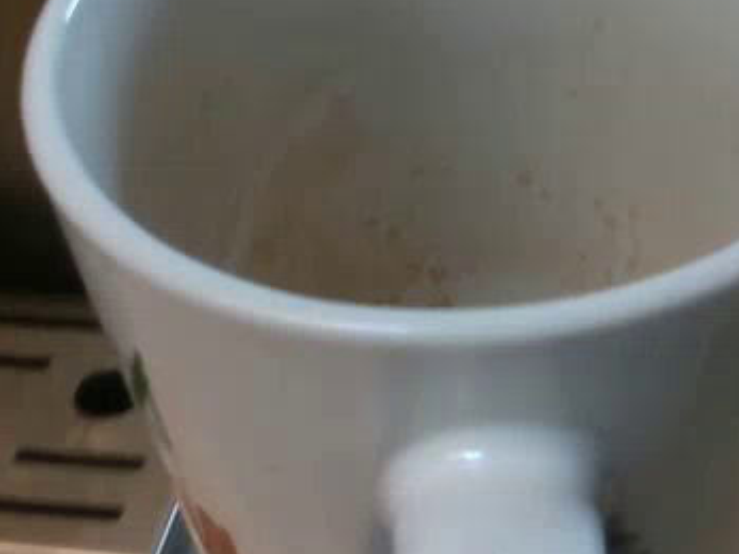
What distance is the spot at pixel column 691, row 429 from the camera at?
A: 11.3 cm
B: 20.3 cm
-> A
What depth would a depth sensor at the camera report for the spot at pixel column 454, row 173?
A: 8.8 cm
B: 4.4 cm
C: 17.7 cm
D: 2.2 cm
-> C
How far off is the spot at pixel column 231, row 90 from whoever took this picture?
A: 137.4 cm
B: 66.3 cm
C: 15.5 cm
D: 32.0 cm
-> C
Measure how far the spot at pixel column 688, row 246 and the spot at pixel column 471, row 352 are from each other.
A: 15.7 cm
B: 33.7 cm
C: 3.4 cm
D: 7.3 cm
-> D
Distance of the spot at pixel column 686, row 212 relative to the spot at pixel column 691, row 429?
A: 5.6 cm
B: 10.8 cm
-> A
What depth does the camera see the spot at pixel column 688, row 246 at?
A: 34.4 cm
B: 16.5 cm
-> B
